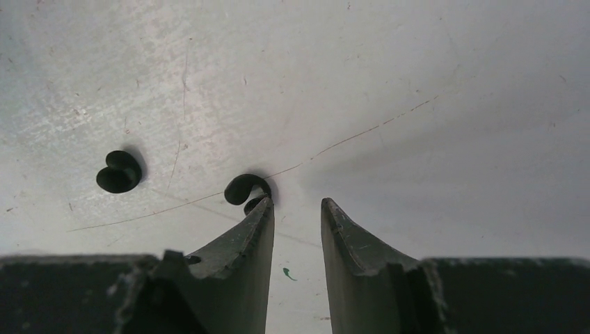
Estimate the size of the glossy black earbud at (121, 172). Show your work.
Actual size: about 2.6 cm
Endpoints: (111, 192), (130, 155)
Size in the image = sqrt((130 - 111)^2 + (192 - 155)^2) = 42 px
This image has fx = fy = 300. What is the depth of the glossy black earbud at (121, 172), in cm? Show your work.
Distance = focal length * actual size / size in the image = 300 * 2.6 / 42 = 18.6 cm
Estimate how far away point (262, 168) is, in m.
0.167
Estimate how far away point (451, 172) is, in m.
0.148
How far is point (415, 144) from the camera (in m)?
0.145
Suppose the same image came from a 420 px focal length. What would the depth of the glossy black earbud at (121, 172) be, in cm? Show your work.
Distance = focal length * actual size / size in the image = 420 * 2.6 / 42 = 26.0 cm
